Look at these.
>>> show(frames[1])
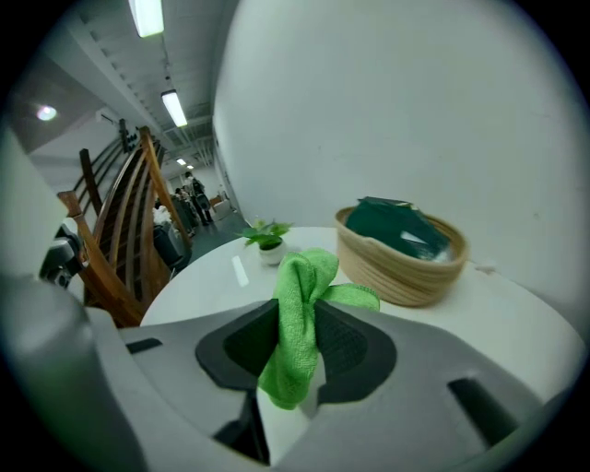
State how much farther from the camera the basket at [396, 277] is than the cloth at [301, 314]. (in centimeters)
5.5 cm
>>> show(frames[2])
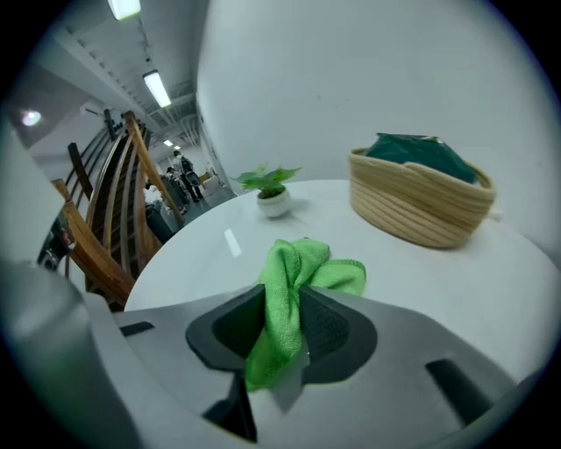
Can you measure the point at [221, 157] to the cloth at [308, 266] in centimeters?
250.1 cm
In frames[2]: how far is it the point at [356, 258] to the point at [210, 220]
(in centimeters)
32.0 cm
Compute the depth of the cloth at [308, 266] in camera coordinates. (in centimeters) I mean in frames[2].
12.0 cm
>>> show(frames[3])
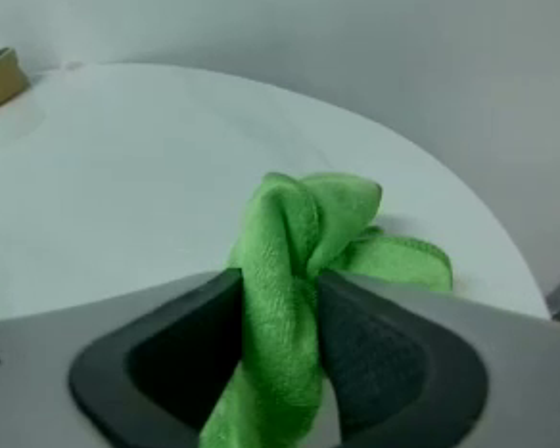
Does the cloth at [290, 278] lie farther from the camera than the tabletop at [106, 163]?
nope
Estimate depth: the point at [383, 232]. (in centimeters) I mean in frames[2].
15.2 cm
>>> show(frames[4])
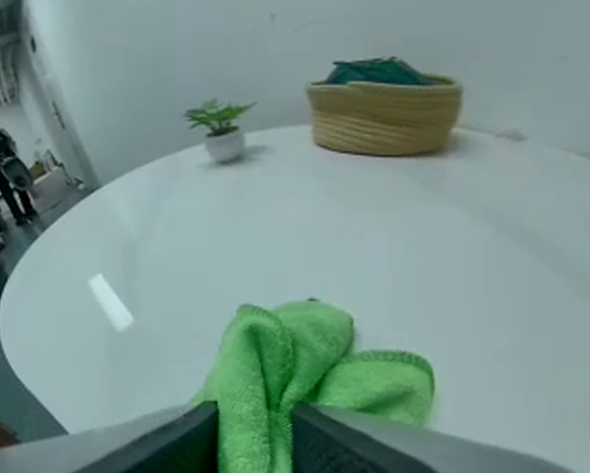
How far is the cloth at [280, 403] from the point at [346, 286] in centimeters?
9.9 cm
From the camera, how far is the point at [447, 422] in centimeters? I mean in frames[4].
10.7 cm
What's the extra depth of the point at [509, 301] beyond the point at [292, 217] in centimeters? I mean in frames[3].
2.7 cm
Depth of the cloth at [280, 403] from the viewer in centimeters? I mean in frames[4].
10.1 cm
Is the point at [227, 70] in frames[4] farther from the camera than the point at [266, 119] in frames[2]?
yep
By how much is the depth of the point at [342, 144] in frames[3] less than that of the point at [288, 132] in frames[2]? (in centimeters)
23.8 cm
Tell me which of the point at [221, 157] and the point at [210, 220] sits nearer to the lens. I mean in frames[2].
the point at [210, 220]
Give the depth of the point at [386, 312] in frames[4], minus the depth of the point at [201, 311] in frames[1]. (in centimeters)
-4.8 cm
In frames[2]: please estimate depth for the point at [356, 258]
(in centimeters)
13.8 cm
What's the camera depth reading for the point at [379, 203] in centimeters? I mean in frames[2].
15.2 cm
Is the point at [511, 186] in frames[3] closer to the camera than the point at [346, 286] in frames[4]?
nope
